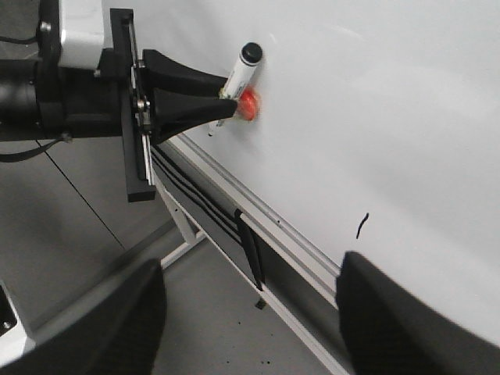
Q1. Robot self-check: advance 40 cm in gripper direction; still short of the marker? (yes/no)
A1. no

